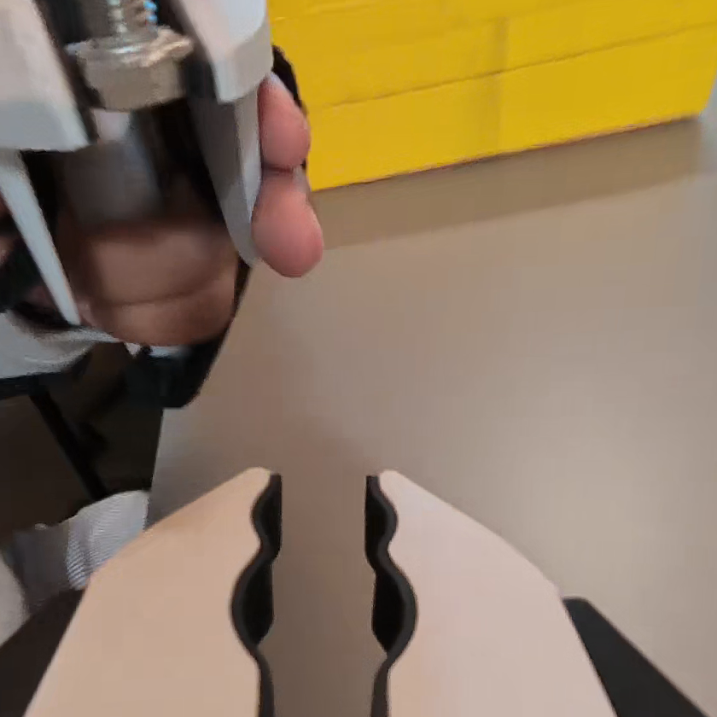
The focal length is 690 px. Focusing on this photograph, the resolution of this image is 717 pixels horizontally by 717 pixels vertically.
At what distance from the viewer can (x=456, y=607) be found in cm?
8.9

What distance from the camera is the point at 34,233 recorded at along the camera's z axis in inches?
5.58

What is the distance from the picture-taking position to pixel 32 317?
29.7 cm

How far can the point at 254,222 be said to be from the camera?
16.2 cm
